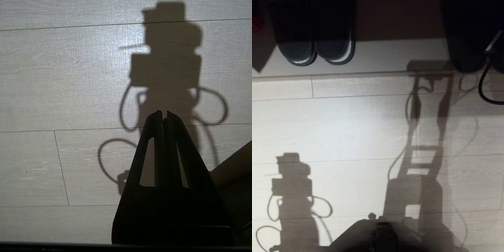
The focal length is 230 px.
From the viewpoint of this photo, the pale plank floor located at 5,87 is 46.5 cm away.
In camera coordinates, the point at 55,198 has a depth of 55.4 cm.
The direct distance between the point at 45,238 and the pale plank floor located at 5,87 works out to 39.4 cm.
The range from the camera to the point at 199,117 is 45.1 cm.
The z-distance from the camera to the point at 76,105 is 46.5 cm.
